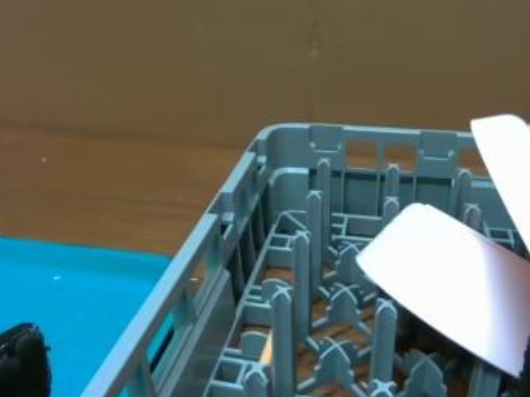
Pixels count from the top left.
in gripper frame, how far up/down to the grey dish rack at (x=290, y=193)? 13.9 centimeters down
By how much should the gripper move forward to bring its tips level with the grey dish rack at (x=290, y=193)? Approximately 33.7 centimeters
